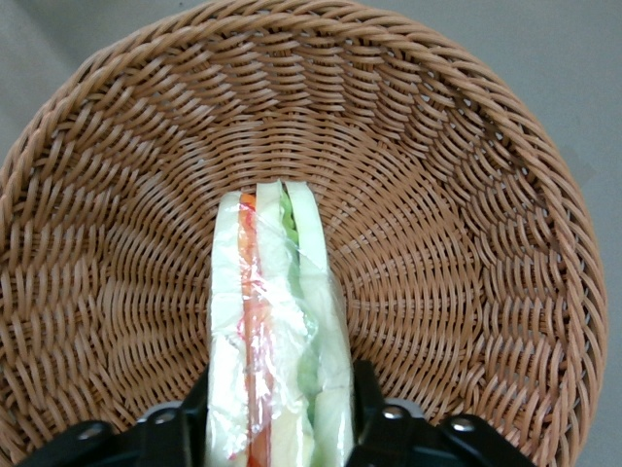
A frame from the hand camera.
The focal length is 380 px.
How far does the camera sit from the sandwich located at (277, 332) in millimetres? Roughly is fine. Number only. 131
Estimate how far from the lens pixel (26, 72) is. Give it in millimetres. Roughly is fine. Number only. 234
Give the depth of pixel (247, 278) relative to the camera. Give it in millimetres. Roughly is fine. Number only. 142
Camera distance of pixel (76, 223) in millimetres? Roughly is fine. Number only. 205
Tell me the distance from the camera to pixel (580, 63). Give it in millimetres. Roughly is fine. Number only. 219
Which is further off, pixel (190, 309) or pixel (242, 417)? pixel (190, 309)
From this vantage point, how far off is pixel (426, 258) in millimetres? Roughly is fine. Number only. 207
